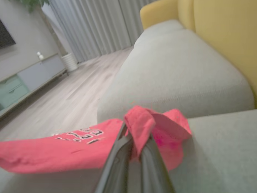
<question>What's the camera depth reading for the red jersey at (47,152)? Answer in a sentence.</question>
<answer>From where the picture was taken, the red jersey at (47,152) is about 186 millimeters away.</answer>
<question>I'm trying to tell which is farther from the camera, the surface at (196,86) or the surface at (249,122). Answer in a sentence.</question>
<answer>When the surface at (196,86) and the surface at (249,122) are compared by camera distance, the farther is the surface at (196,86).</answer>
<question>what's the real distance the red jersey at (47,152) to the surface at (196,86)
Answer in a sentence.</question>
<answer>As the crow flies, the red jersey at (47,152) to the surface at (196,86) is 428 millimeters.</answer>
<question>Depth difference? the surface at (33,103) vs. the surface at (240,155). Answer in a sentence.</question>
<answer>The range offset of the surface at (33,103) beyond the surface at (240,155) is 2063 millimeters.</answer>
